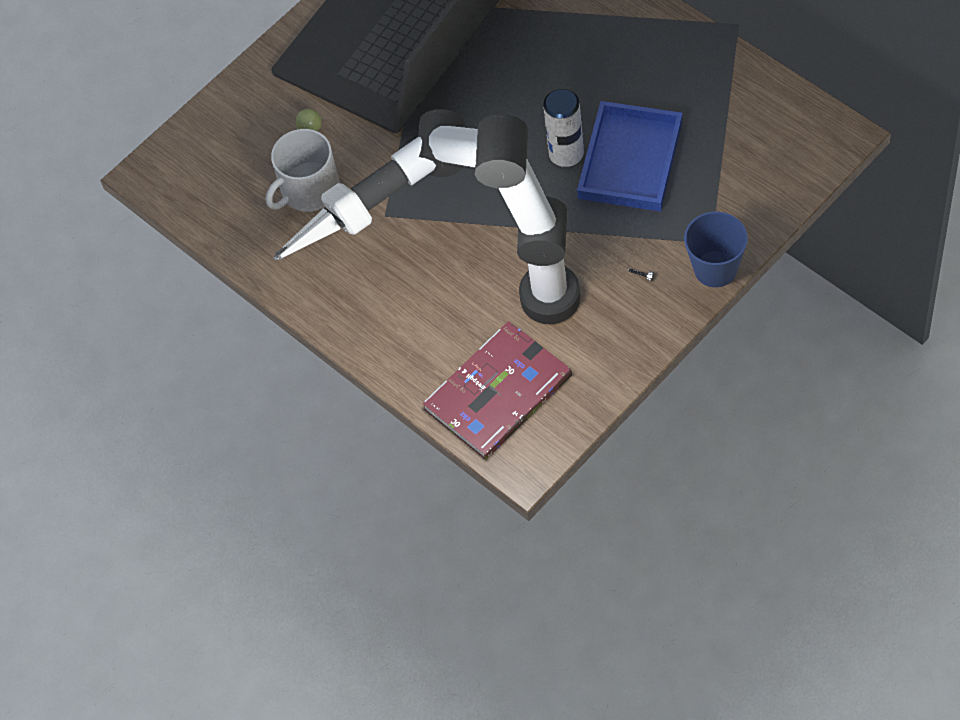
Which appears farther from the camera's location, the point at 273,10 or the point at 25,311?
the point at 273,10

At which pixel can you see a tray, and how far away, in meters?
[630,156], 3.382 meters

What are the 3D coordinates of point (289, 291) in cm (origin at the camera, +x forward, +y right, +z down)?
(332.4, -28.2, -10.1)

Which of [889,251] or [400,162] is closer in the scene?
[400,162]

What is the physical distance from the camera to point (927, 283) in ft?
13.128

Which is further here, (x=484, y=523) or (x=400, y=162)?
(x=484, y=523)

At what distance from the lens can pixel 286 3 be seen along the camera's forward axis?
4713 millimetres

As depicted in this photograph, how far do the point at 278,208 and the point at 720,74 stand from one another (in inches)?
27.84

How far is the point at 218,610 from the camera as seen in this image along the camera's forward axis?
13.275 feet

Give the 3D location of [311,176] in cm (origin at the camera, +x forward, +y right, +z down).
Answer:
(331.5, -24.9, -27.1)

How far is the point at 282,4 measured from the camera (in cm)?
471.3

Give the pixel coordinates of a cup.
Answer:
(715, 247)

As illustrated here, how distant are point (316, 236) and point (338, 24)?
0.492 meters

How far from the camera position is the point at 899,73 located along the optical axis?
3.582 meters

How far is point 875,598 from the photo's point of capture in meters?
3.944

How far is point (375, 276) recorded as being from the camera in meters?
3.323

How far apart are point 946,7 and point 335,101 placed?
0.937m

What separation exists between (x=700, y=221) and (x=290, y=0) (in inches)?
68.50

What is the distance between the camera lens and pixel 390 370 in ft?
10.639
